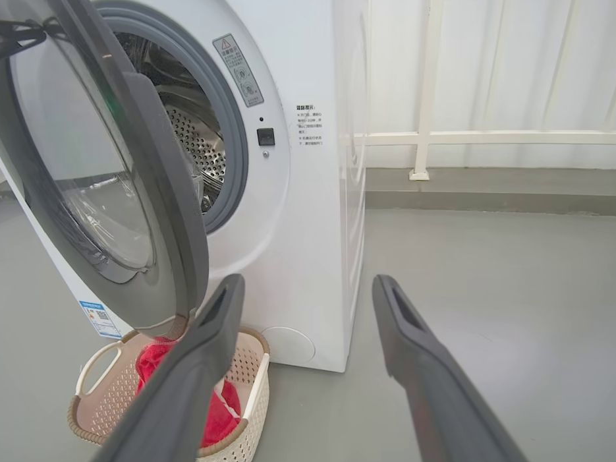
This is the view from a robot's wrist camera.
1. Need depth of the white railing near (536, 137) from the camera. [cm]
roughly 109.6 cm
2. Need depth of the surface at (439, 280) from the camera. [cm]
roughly 85.3 cm
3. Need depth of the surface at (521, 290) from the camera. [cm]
roughly 79.0 cm
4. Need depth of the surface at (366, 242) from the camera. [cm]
roughly 105.6 cm
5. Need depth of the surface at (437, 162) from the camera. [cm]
roughly 132.9 cm
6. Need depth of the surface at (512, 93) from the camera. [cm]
roughly 111.8 cm
